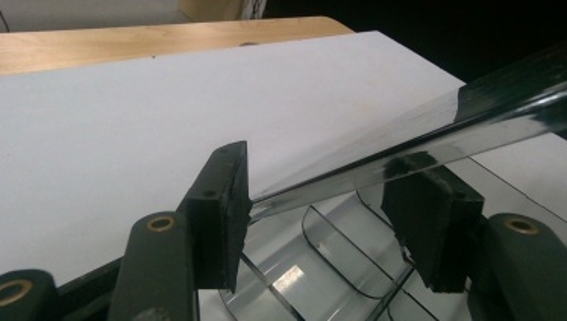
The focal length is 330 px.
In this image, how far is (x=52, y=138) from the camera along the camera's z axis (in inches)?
7.74

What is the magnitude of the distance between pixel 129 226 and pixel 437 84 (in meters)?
0.433

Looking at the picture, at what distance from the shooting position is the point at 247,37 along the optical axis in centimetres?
43.8

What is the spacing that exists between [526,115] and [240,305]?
136 mm

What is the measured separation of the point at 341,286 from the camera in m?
0.175

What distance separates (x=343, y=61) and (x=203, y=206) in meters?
0.380

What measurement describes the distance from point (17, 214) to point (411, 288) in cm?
21.0

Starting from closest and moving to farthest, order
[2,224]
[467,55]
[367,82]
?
[2,224] < [367,82] < [467,55]

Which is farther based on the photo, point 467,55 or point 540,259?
point 467,55

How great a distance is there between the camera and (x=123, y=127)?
0.220m

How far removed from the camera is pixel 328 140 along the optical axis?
278 mm

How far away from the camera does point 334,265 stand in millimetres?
185

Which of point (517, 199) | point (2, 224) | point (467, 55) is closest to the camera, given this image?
point (2, 224)

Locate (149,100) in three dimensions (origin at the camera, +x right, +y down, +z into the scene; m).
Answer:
(-0.101, -0.045, 0.248)

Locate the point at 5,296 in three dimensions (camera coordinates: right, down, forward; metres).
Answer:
(-0.047, 0.023, 0.055)

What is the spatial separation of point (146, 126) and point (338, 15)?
936 millimetres

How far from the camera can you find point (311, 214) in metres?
0.208

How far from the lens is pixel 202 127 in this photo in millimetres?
243

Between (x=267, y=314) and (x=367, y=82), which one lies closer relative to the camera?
(x=267, y=314)

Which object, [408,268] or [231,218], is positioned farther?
[408,268]

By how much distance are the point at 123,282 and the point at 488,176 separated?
237 millimetres

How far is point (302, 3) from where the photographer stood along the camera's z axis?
1159 mm

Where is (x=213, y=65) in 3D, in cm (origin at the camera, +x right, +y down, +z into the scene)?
(-6.7, -9.0, 31.4)
